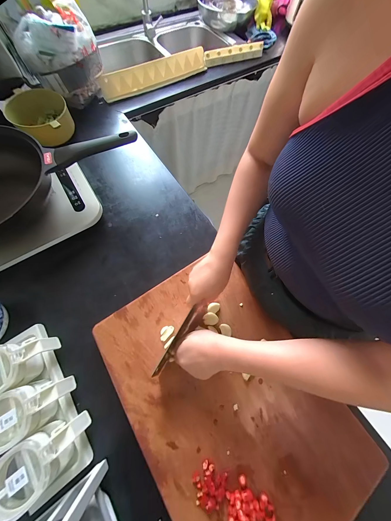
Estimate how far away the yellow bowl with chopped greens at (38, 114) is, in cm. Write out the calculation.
Edges: (5, 117), (72, 117)
Actual span ≈ 20.5 cm
Span in the image = 72 - 5 = 67 px
Focal length ≈ 200 px
Distance = focal length · actual span / span in the image = 200 · 20.5 / 67 = 61.2 cm
